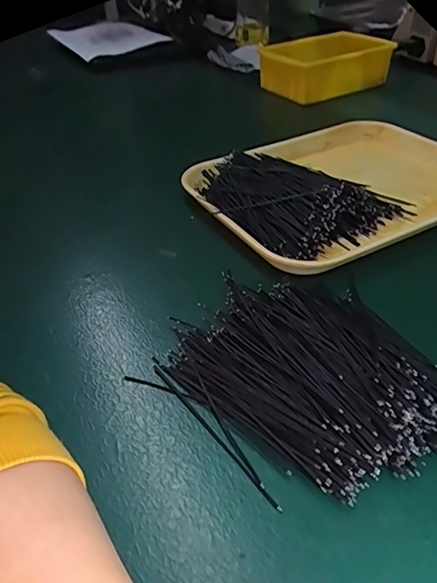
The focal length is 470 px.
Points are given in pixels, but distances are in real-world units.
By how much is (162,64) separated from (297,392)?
0.991m

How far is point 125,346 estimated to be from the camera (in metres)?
0.343

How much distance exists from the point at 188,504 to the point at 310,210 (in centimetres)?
27.3

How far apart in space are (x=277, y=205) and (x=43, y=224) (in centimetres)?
75.8

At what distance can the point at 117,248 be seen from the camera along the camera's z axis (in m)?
1.418

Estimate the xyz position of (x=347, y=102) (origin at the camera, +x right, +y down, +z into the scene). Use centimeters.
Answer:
(21.5, -31.5, 77.9)

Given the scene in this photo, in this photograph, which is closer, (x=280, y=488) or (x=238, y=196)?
(x=280, y=488)

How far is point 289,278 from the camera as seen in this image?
370 millimetres

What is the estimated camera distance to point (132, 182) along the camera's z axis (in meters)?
1.287

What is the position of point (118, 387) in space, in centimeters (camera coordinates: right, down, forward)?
(-6.8, 6.5, 31.6)

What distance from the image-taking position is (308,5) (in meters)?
1.185

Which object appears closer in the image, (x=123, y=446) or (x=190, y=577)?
(x=190, y=577)

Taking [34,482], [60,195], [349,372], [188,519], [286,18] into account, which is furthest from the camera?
[286,18]

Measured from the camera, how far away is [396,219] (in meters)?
0.461

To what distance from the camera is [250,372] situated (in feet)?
0.994

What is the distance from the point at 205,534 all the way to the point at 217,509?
14 millimetres

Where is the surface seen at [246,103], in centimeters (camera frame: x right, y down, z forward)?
(7.1, -47.6, 117.9)

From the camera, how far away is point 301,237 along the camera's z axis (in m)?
0.414

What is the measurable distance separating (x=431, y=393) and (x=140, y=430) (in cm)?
17.4

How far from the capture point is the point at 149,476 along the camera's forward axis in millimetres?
265

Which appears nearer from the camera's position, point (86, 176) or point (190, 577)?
point (190, 577)

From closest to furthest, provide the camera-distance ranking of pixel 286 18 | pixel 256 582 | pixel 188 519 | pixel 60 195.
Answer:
pixel 256 582 < pixel 188 519 < pixel 60 195 < pixel 286 18

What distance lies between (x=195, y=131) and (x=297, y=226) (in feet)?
3.389
